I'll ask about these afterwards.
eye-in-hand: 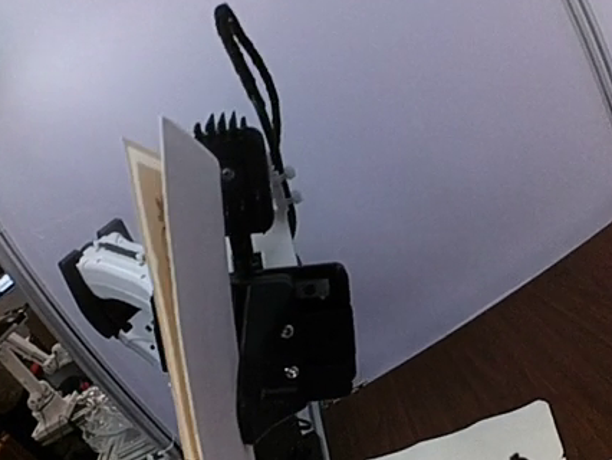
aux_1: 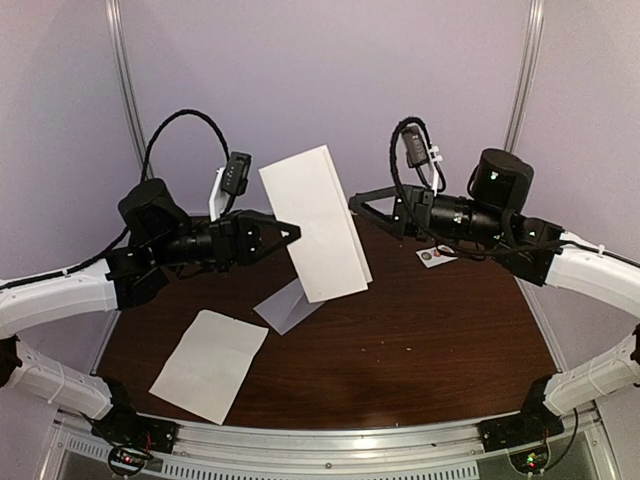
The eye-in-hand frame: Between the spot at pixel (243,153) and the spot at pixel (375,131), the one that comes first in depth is the spot at pixel (243,153).
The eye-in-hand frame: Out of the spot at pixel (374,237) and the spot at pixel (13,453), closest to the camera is the spot at pixel (374,237).
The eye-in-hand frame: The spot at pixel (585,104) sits 29 inches from the camera.
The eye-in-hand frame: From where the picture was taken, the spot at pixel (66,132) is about 26 inches away.
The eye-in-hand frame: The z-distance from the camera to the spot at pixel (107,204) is 27 inches.
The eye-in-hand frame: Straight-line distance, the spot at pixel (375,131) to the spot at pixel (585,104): 15 inches.
